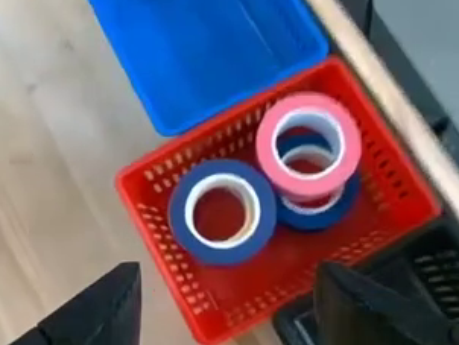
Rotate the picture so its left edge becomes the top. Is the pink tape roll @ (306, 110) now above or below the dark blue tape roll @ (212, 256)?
Below
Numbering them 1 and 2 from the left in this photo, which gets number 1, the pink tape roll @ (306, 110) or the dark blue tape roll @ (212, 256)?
The dark blue tape roll
